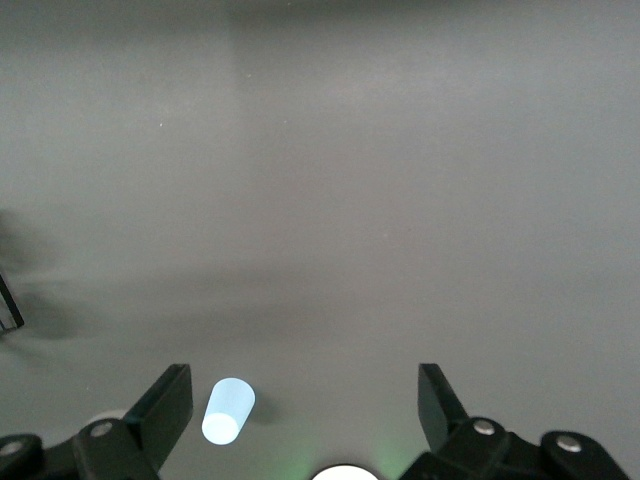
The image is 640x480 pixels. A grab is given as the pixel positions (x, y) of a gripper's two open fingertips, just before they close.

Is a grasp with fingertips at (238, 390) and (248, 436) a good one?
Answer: No

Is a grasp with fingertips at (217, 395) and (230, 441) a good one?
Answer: Yes

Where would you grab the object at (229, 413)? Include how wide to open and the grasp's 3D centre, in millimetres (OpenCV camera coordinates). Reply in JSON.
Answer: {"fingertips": [[201, 409], [249, 426]], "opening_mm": 80, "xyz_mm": [-153, 278, 606]}

